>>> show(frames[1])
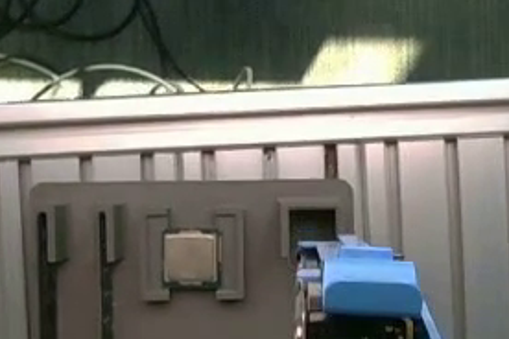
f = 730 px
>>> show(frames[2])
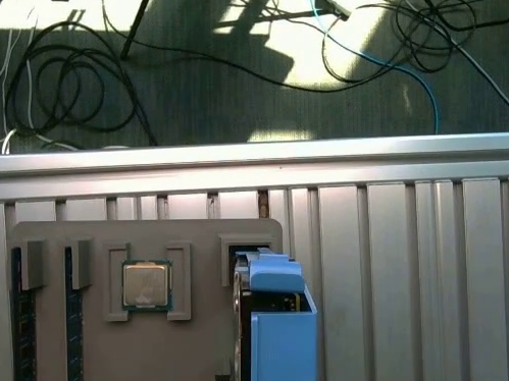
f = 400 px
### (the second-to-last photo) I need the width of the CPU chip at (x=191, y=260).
I'd estimate 3.4 cm.

